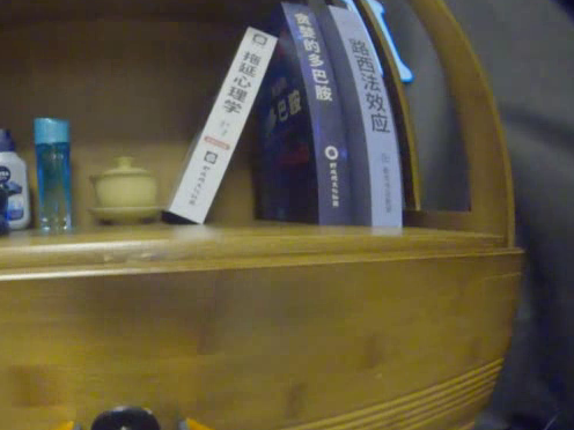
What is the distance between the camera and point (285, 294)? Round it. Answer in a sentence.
The range from the camera to point (285, 294) is 6 inches.
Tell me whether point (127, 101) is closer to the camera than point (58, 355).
No.
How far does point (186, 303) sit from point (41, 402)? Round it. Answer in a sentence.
Point (186, 303) lies at a distance from point (41, 402) of about 3 inches.
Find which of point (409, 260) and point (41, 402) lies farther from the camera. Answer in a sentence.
From the camera's viewpoint, the farther of point (409, 260) and point (41, 402) is point (409, 260).
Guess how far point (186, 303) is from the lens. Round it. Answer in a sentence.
From the viewpoint of this photo, point (186, 303) is 5 inches away.
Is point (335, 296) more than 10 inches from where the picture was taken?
No.
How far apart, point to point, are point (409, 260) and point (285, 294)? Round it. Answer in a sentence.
A straight line from point (409, 260) to point (285, 294) would be 3 inches long.
